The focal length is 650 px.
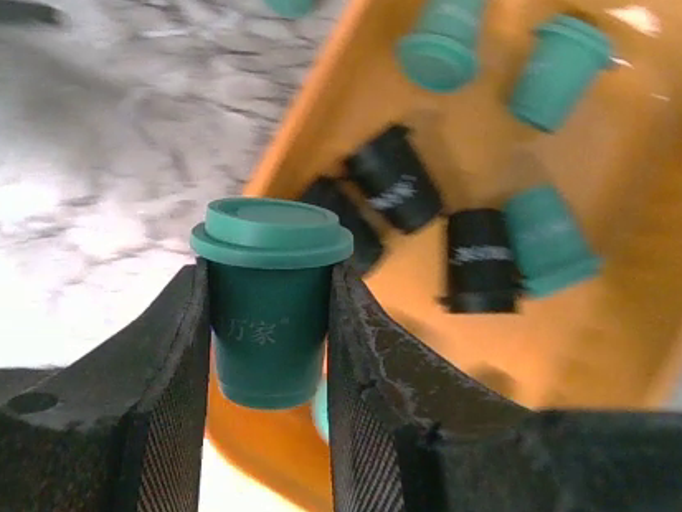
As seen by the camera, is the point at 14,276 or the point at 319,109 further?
the point at 14,276

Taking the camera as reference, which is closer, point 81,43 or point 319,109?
point 319,109

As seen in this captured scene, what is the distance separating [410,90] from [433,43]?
35mm

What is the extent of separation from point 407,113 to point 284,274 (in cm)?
18.2

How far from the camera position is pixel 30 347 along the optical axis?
0.983ft

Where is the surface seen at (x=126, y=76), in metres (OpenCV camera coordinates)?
(-0.103, -0.086, 0.298)

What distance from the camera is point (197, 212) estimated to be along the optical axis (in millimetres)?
300

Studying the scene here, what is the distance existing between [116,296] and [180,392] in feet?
0.76

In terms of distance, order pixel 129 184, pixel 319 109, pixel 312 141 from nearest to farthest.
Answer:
pixel 319 109 → pixel 312 141 → pixel 129 184

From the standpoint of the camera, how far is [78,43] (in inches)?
11.69

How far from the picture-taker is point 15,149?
0.975ft

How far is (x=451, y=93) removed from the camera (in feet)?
0.97

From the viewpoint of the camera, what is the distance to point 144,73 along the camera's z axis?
11.74 inches

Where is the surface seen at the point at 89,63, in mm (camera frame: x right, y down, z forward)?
(-121, -93, 297)

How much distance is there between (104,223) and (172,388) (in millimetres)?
239

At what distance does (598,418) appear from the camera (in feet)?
0.12

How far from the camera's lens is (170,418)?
0.253 feet

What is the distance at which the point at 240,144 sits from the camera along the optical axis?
30.0 cm

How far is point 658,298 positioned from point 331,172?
0.14 m

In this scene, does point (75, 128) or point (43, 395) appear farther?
point (75, 128)

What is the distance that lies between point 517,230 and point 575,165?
0.05m

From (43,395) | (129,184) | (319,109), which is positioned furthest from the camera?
(129,184)

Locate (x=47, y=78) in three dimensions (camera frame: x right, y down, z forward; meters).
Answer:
(-0.142, -0.086, 0.297)
